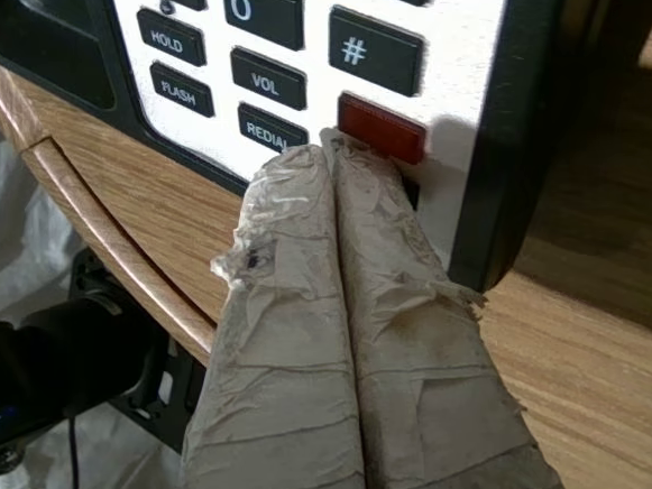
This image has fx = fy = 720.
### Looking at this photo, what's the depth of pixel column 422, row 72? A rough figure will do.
roughly 4 in

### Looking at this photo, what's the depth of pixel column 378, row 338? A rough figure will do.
roughly 4 in

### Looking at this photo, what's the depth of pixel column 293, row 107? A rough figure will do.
roughly 5 in

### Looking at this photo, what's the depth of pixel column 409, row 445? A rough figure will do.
roughly 3 in

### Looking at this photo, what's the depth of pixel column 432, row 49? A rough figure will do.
roughly 4 in

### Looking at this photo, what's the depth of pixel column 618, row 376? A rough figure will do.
roughly 7 in

